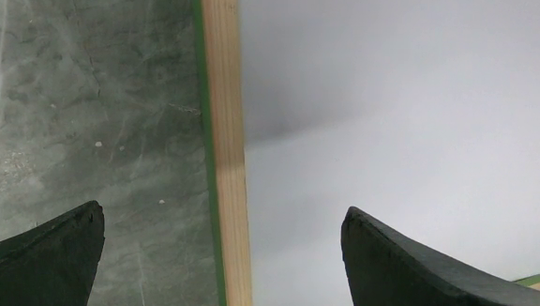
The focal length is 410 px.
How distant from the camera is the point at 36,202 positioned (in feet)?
0.604

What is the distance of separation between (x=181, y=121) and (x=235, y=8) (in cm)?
6.0

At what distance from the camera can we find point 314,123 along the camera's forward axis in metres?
0.227

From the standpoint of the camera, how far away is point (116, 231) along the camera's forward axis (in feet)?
0.671

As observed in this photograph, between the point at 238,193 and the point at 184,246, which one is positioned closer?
the point at 238,193

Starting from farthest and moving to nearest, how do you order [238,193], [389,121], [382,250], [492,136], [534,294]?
[492,136] > [389,121] > [238,193] > [382,250] > [534,294]

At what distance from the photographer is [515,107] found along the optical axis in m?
0.281

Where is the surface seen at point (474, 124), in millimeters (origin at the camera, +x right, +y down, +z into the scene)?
(132, -18, 273)

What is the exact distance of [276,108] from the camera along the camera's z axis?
21.4 cm

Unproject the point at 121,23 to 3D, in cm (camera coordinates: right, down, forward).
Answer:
(-6.5, -5.6, 17.4)

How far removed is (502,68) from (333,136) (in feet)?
0.404

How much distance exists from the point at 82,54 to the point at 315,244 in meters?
0.170

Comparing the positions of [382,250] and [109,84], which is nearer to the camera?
[382,250]

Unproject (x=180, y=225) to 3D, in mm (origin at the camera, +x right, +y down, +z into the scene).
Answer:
(-49, 40, 218)

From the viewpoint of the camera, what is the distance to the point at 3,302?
0.080 meters

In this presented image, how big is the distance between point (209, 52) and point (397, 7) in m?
0.112

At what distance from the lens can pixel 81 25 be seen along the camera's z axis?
16.8cm

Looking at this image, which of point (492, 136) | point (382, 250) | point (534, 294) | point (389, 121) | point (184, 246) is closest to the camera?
point (534, 294)

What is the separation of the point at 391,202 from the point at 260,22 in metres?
0.146

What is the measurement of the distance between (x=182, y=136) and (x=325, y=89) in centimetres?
8.1

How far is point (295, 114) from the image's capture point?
0.221 meters

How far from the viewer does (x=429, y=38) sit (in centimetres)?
23.8

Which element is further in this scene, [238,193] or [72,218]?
[238,193]
